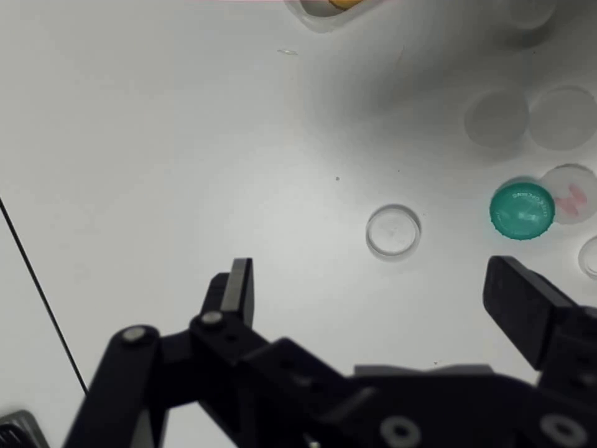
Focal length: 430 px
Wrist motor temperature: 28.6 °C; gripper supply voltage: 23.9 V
How far away does the spot at pixel (431, 387) sit from the point where this was shot? Round it. Use a full sentence.
The range from the camera to the spot at pixel (431, 387) is 8 cm.
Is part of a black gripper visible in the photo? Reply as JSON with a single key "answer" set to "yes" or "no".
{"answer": "yes"}
How far back from the lens is the desk @ (144, 187)? Round it. Use a full sentence.
The camera sees the desk @ (144, 187) at a depth of 35 cm.
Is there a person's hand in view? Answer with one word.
No
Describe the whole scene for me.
A black robot gripper reaches over a plain, pale surface with several small round pieces on it, mostly clear or whitish and one teal. The edge of a container holding something orange shows at the top, and a thin dark line runs down the left side.
What distance is the spot at pixel (58, 411) from the camera at? Round it. Use a full sentence.
In this image, the depth of the spot at pixel (58, 411) is roughly 43 cm.
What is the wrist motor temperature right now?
The wrist motor temperature is 28.6 °C.
